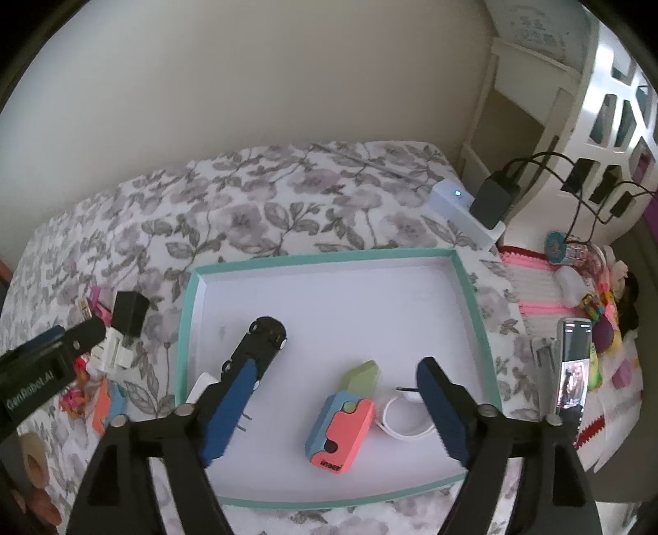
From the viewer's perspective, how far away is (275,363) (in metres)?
0.22

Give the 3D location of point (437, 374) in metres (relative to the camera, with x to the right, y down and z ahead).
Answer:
(0.040, 0.032, 0.088)

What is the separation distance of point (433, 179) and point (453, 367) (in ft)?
0.96

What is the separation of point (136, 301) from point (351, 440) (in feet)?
0.88

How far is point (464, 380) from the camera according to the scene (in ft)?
0.70

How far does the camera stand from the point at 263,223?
30.3 cm

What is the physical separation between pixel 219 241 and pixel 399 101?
40.7cm

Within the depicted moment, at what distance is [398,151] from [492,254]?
24.6 centimetres

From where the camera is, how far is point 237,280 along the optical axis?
262 millimetres

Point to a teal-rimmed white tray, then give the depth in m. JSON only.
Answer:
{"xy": [474, 315], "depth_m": 0.225}

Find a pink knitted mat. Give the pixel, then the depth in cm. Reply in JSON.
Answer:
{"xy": [535, 288], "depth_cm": 28.1}

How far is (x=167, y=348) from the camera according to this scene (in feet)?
0.74

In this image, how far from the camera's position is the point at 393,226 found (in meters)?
0.30

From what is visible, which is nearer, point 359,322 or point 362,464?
point 362,464

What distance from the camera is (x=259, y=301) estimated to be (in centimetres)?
25.1

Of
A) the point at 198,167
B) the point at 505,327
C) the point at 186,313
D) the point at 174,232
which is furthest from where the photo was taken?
the point at 198,167

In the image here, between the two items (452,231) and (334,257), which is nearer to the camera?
(334,257)

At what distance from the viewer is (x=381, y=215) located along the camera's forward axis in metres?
0.31

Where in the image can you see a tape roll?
(33,453)

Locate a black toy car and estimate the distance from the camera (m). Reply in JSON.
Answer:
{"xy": [263, 342], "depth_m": 0.208}

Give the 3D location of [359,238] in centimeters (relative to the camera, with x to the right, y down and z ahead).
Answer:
(3.1, -6.0, 29.5)

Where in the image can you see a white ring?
[405, 416]

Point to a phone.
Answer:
[572, 362]
